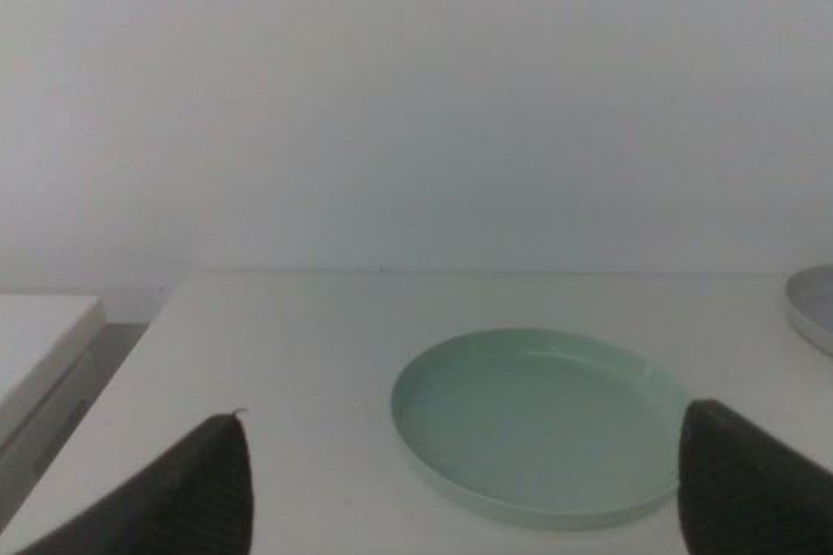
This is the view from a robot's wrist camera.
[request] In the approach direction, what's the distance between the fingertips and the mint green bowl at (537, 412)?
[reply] 28.8 cm.
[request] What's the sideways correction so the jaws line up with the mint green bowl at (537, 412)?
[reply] Right by 5.7 cm.
